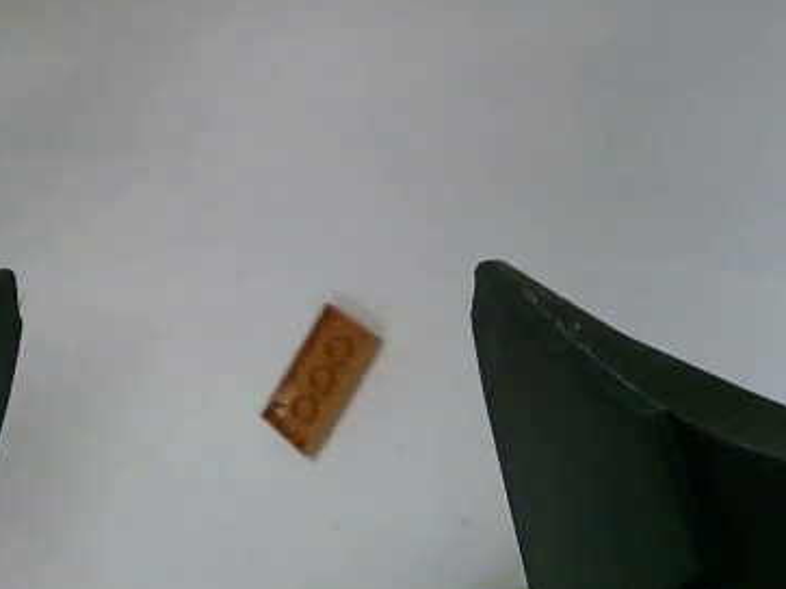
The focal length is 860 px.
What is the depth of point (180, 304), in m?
0.476
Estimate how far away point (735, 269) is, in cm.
31.6
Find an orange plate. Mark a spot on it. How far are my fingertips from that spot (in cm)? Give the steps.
Where the fingertips would meet: at (245, 283), depth ≈ 14.9 cm
Orange plate: at (321, 382), depth ≈ 40.2 cm
Forward = object depth − fingertip depth = 40.2 − 14.9 = 25.3 cm
Right of the fingertips ≈ 2.7 cm
Down from the fingertips ≈ 7.9 cm
Distance = √(forward² + right² + down²) = √(25.3² + 2.7² + 7.9²) = 26.6 cm
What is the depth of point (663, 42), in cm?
35.9
